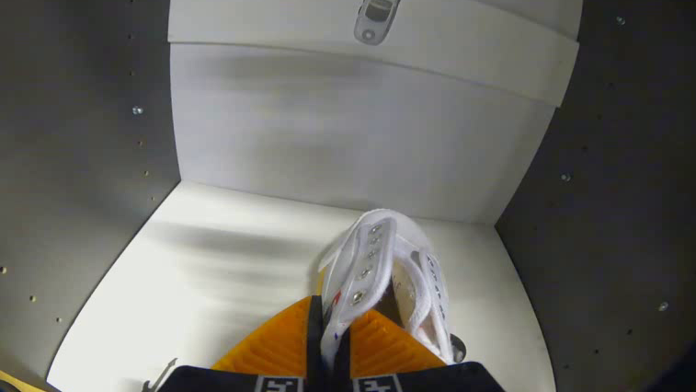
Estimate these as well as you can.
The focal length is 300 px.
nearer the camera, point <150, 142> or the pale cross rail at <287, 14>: The pale cross rail at <287, 14>.
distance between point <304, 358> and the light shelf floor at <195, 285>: 143 mm.
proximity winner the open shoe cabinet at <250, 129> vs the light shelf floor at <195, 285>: The light shelf floor.
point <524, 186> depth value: 263 mm.
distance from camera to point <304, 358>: 92 mm.
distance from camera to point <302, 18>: 180 mm.
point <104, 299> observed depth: 155 mm.
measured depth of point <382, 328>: 111 mm.
